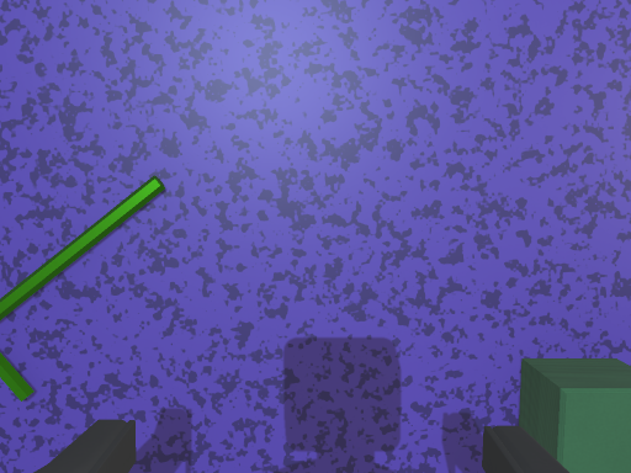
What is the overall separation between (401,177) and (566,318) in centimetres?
7.2

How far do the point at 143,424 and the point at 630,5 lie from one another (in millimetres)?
207

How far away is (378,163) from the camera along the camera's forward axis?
186mm

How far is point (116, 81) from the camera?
7.16 inches

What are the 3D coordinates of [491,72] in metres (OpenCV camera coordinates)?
(0.056, -0.052, 0.185)

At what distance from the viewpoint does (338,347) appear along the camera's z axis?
191mm

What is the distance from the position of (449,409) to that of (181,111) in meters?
0.131

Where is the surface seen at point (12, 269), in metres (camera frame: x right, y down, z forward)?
(-0.097, 0.010, 0.186)

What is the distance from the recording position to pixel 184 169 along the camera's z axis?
185 mm

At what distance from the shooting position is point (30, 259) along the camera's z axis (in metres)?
0.186

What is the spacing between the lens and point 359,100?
0.606ft

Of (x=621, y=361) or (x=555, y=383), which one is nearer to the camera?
(x=555, y=383)

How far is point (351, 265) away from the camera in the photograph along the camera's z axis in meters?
0.189

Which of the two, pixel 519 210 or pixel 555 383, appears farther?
pixel 519 210

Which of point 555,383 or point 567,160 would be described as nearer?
point 555,383

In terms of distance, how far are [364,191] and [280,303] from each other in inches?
1.79

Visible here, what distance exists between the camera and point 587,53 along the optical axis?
0.608ft
